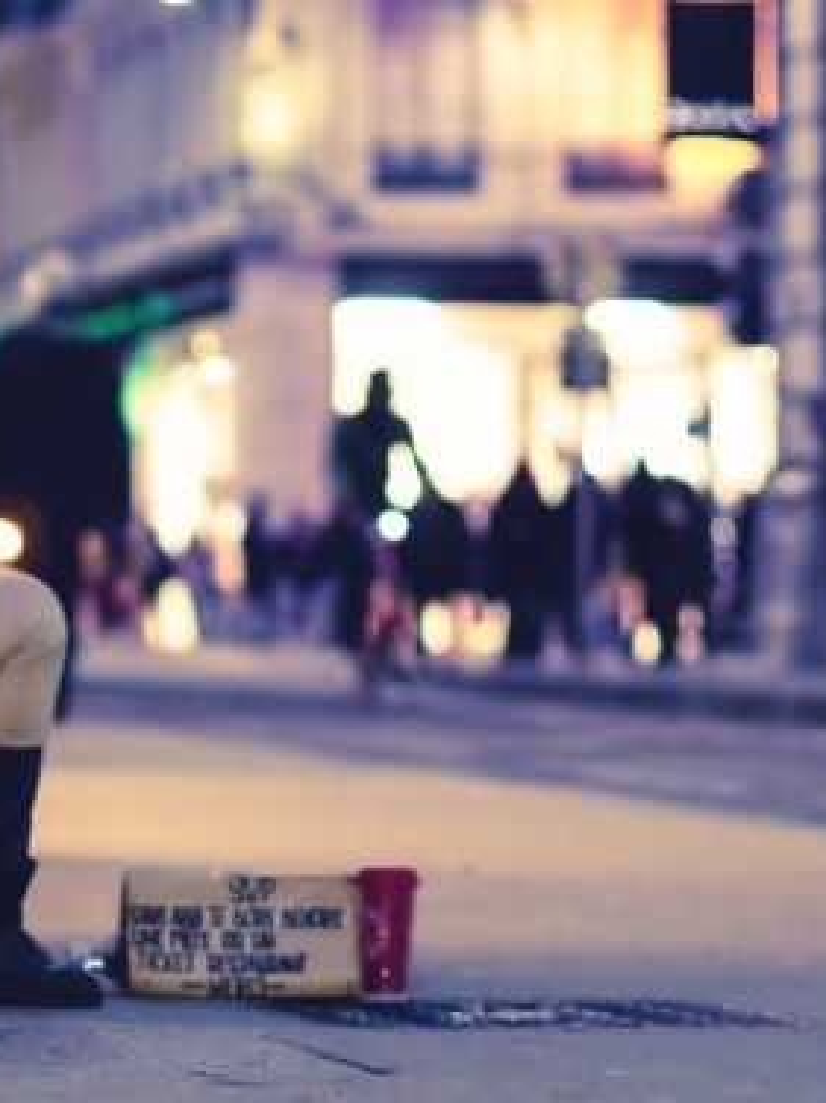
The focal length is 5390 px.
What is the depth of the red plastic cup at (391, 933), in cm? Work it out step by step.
Opposite edges: (387, 866), (387, 999)
Actual size ≈ 23.4 cm
Apparent size = 999 - 866 = 133 px
Depth = focal length * actual size / apparent size = 5390 * 23.4 / 133 = 948.3 cm
